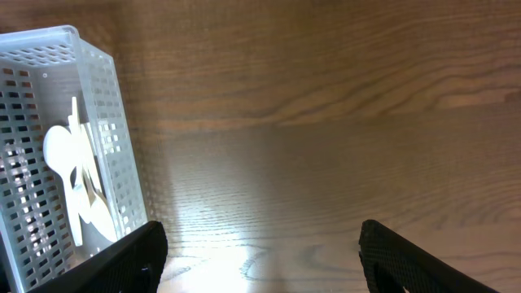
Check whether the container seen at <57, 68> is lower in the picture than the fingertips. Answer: No.
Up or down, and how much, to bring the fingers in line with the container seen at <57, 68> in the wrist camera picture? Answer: Roughly 2.1 centimeters up.
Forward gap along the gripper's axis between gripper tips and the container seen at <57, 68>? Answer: Close to 27.6 centimeters.
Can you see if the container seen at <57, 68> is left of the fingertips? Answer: yes
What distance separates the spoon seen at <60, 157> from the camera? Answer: Around 34.5 centimeters.
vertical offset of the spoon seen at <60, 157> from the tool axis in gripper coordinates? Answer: It's 8.7 centimeters down in the gripper's frame.
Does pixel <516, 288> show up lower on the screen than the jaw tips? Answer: Yes.
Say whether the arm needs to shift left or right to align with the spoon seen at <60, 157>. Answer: Left.
